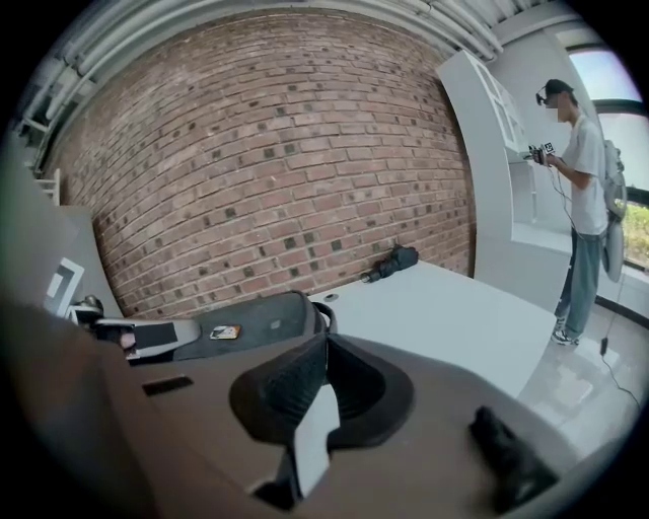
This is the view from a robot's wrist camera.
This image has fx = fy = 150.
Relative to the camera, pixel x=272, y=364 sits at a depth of 6 cm.
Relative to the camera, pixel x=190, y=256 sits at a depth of 50 cm.
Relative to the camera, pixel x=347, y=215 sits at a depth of 61 cm.
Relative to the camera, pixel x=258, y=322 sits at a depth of 33 cm.
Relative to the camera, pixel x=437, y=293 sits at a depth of 44 cm.
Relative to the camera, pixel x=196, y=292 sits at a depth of 53 cm.
